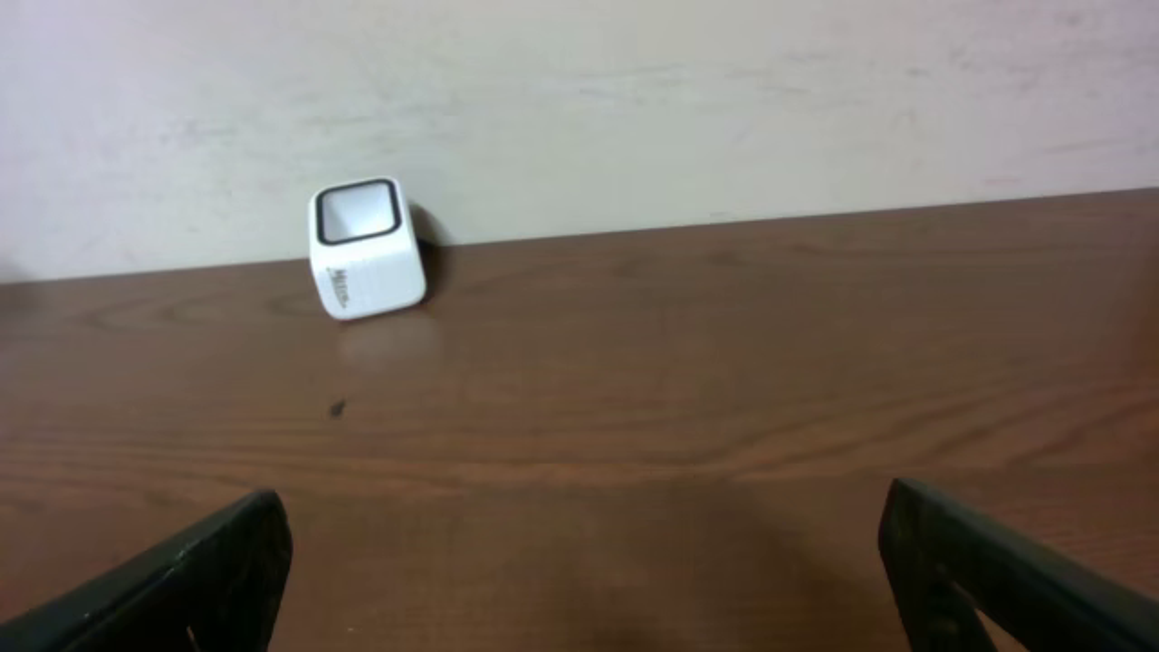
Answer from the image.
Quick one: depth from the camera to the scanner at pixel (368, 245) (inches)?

19.0 in

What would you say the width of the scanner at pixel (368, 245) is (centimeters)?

8.7 cm

